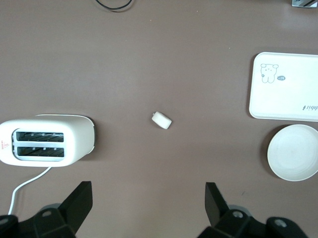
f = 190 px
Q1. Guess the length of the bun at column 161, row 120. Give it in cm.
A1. 7.1cm

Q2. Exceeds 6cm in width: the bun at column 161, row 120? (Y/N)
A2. N

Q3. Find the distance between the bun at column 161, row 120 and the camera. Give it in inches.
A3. 25.3in

